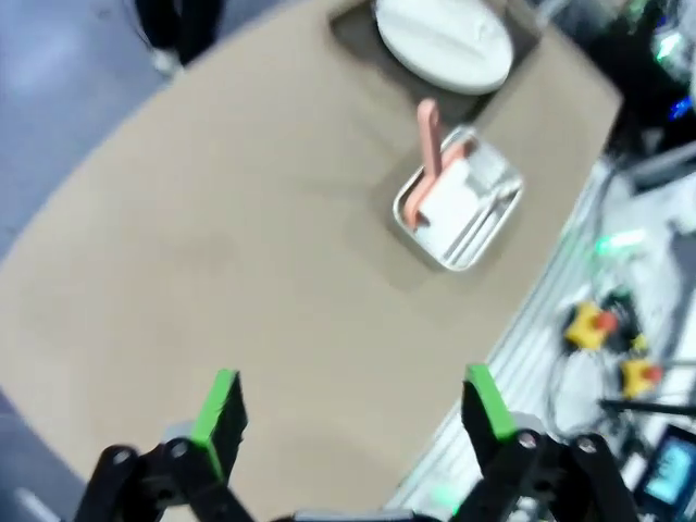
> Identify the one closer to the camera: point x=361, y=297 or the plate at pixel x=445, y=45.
Of point x=361, y=297 and the plate at pixel x=445, y=45, the lower depth value goes to point x=361, y=297.
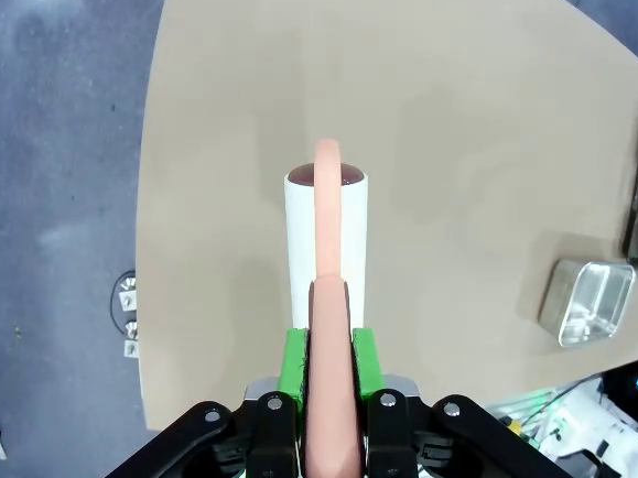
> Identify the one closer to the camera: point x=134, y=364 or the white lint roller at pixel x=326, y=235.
Of point x=134, y=364 and the white lint roller at pixel x=326, y=235, the lower depth value goes to the white lint roller at pixel x=326, y=235.
